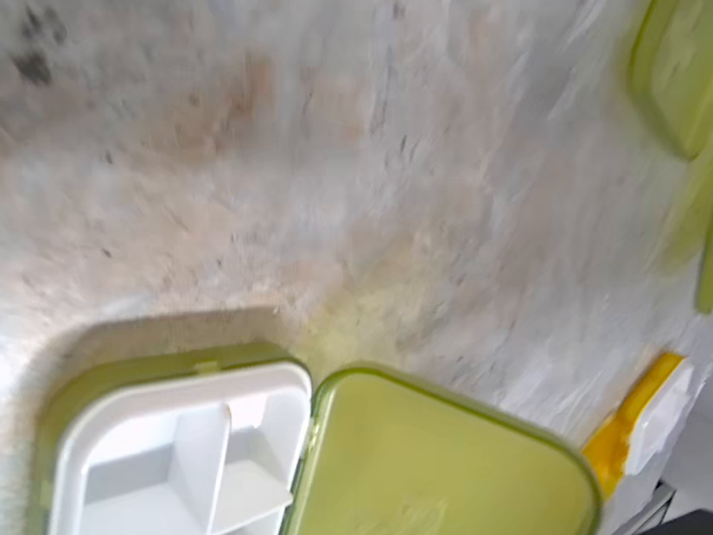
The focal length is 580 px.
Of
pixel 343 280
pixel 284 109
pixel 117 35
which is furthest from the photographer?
pixel 343 280

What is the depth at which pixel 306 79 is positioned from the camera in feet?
0.409

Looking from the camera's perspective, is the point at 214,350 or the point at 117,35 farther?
the point at 214,350

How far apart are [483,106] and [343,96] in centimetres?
5.8

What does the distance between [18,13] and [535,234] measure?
0.192 metres

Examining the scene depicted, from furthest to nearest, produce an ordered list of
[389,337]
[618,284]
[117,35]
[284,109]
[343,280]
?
[618,284] → [389,337] → [343,280] → [284,109] → [117,35]

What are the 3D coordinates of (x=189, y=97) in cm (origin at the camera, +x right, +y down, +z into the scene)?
(-3.2, -3.0, 10.5)

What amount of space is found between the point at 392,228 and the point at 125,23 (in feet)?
0.307

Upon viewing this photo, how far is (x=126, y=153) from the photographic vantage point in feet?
0.328

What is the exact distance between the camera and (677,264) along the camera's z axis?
37.6 centimetres

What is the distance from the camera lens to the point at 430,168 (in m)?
0.170

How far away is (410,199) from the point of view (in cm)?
16.8

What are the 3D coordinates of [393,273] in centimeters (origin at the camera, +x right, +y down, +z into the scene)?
(0.9, 0.2, 17.5)

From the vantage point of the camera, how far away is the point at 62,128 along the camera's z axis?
0.294 feet

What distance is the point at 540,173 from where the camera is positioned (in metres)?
0.217

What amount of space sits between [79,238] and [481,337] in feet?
0.546

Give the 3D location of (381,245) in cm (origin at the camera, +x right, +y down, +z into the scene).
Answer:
(0.6, -0.6, 16.6)

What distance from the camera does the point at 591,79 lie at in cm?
21.8

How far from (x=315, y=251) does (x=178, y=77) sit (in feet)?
0.190

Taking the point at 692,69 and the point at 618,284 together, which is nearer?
the point at 692,69

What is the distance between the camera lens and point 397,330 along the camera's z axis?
0.188 m

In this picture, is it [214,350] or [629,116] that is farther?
[629,116]
